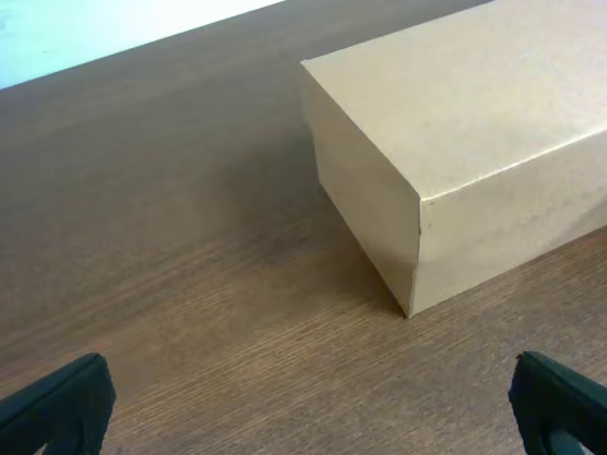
hand-cam up/down offset from the gripper axis to the box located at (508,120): Up 3.4 cm.
lens-to-box distance: 18.6 cm.
lateral correction for the box: Right.
